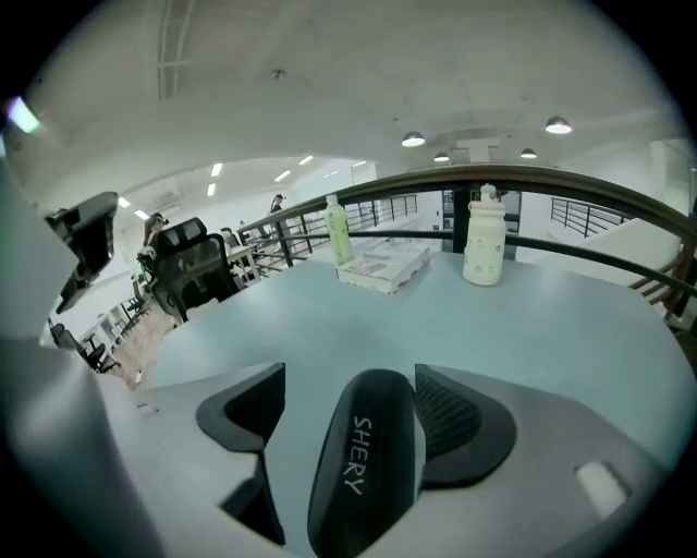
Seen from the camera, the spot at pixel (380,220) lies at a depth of 582 cm.
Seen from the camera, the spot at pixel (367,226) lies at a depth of 554 cm.
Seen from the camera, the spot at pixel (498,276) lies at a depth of 27 cm.
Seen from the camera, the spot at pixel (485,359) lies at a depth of 16 cm.
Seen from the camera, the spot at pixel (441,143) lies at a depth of 457 cm.
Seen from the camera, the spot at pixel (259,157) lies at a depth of 244 cm.
